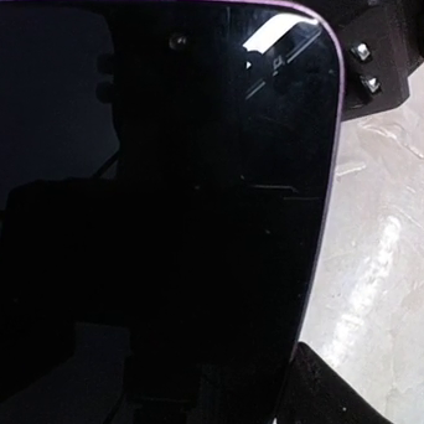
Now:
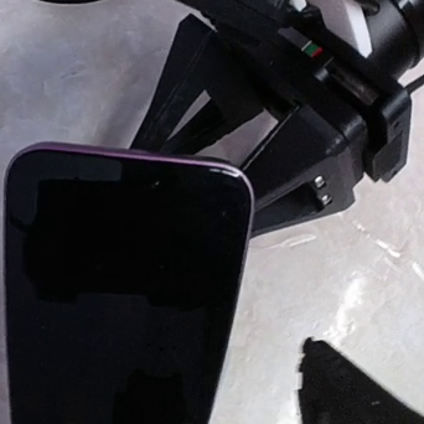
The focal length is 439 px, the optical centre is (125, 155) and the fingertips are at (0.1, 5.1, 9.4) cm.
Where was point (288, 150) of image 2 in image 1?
[319, 3]
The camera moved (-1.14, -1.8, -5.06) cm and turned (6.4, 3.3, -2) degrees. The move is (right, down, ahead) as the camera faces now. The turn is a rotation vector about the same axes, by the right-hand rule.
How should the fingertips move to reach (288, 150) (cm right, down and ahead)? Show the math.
Match in image 1: (319, 3)
Lens distortion: too large to triangulate
Estimated depth ≈ 13.5 cm
Right of the camera ≈ 5.3 cm
Down from the camera ≈ -0.2 cm
Offset = (right, down, depth) - fingertips = (5.3, -0.2, 13.5) - (0.1, 5.1, 9.4) = (5.2, -5.3, 4.1) cm
Between the fingers? no
